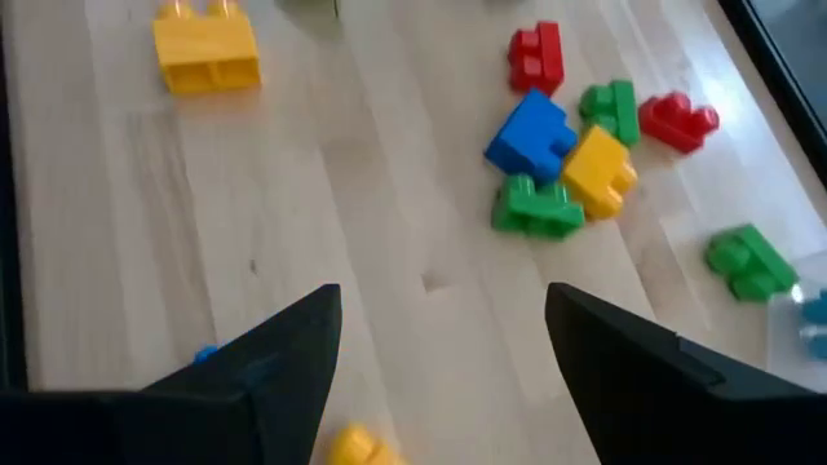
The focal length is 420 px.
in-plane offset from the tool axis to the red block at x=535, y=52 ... right 10.0 cm and up 7.5 cm
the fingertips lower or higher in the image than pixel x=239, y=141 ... lower
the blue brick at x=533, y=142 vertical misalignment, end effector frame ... up 0.5 cm
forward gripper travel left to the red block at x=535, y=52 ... 31.4 cm
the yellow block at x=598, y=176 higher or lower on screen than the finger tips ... higher
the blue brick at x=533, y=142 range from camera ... 33.3 cm
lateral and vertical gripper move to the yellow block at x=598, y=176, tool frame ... right 14.0 cm and down 2.1 cm
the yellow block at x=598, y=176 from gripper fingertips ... 27.7 cm
